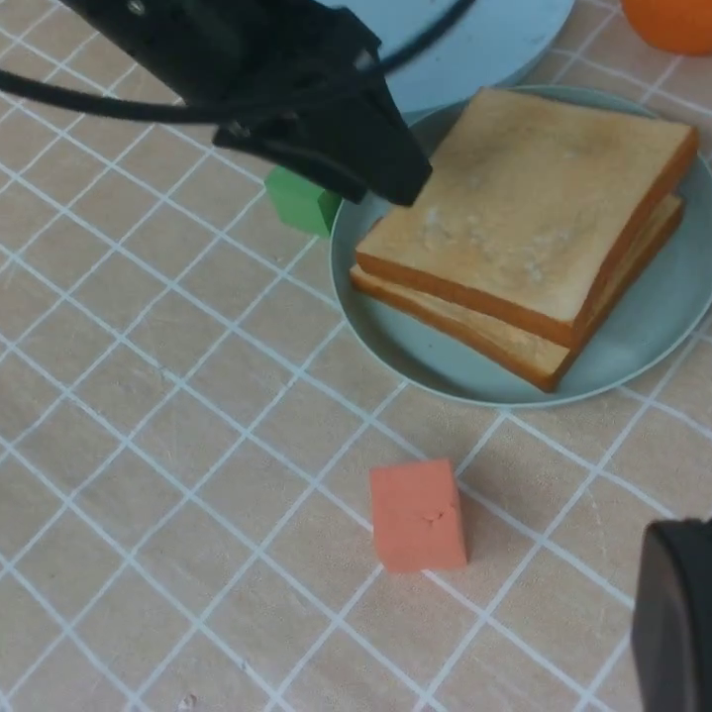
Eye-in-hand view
Of the orange cube at [419, 537] and the toast at [556, 175], the more distant from the viewpoint is the toast.
A grasp on the orange cube at [419, 537] requires a jaw opening of about 3.5 cm.
